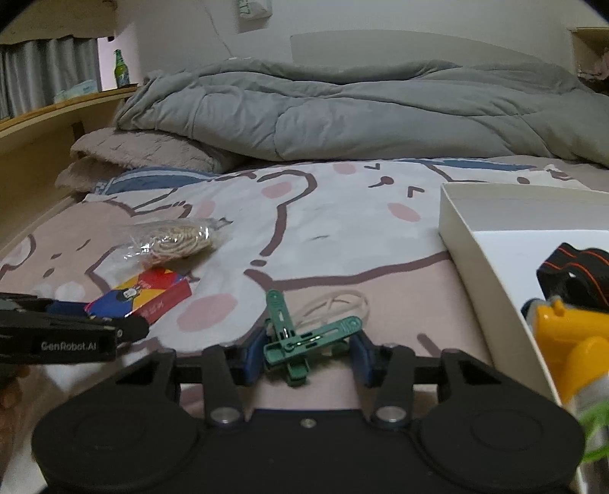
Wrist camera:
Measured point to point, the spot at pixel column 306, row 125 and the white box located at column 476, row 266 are 51 cm apart.
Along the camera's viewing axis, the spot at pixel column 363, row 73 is 73 cm out.
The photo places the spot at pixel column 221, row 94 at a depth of 57 cm.
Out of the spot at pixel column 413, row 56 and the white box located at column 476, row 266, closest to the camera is the white box located at column 476, row 266.
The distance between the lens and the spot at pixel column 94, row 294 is 24 cm.
